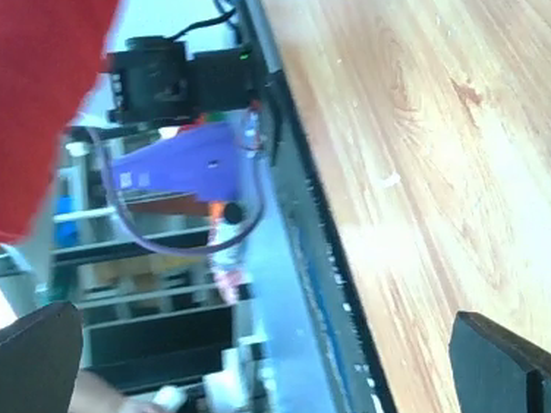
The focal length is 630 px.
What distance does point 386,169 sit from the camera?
33.0cm

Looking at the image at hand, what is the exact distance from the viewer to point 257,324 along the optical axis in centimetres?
99.2

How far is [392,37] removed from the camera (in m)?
0.298

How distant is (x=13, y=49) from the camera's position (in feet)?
0.606

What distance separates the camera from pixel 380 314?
0.375 m

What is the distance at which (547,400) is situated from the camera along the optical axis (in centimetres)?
8.9

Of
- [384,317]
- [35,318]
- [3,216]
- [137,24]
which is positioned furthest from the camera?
[137,24]

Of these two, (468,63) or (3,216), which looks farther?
(468,63)

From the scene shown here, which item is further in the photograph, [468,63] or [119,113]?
[119,113]

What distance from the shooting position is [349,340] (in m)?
0.454

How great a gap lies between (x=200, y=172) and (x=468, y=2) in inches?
30.34

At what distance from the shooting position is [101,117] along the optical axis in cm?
61.5

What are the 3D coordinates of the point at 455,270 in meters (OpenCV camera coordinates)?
(0.076, 0.027, 0.263)

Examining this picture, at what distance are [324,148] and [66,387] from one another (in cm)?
33.0

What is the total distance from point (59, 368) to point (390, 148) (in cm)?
22.2

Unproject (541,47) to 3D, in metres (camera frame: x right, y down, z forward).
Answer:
(0.078, -0.047, 0.185)

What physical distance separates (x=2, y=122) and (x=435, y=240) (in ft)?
0.598

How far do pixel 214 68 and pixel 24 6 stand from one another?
45.5 cm

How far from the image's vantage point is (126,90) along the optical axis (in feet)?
2.015

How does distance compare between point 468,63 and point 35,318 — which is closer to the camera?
point 35,318

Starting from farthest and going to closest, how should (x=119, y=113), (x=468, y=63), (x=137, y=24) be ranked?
1. (x=137, y=24)
2. (x=119, y=113)
3. (x=468, y=63)

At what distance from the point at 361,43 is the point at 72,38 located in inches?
7.35

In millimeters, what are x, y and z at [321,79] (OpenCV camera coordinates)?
(32, -86, 435)
